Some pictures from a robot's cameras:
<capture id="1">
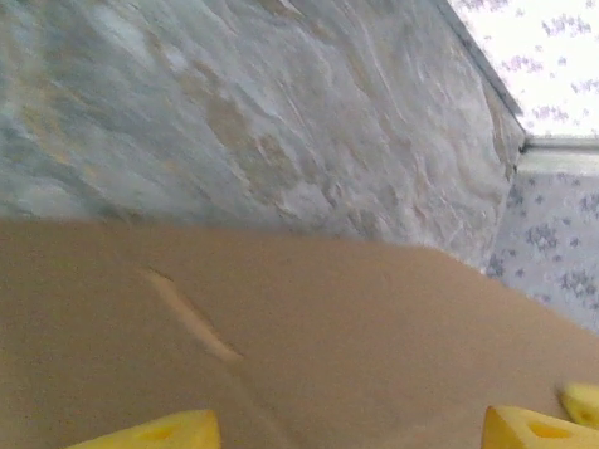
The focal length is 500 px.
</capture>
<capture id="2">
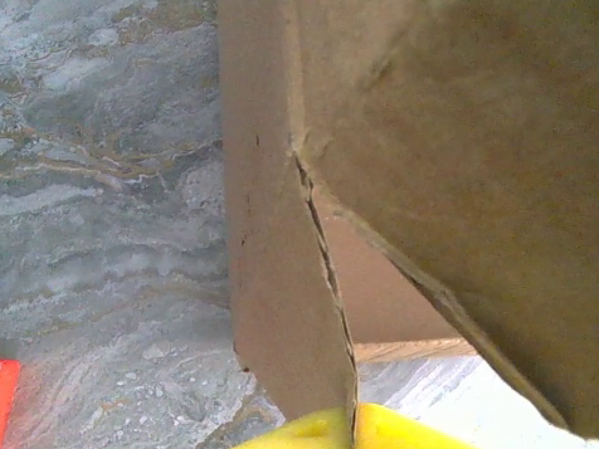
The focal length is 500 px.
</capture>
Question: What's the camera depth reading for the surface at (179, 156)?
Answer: The camera is 0.312 metres from the surface at (179, 156).

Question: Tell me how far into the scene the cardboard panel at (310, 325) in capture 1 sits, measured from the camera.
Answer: Depth: 0.219 metres.

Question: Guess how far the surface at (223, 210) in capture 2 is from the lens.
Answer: About 0.308 metres from the camera.

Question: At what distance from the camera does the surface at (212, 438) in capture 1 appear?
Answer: Approximately 0.089 metres.

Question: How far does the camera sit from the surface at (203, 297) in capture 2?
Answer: The surface at (203, 297) in capture 2 sits about 0.289 metres away.

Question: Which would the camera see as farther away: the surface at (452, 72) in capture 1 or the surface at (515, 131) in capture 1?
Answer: Probably the surface at (515, 131) in capture 1.

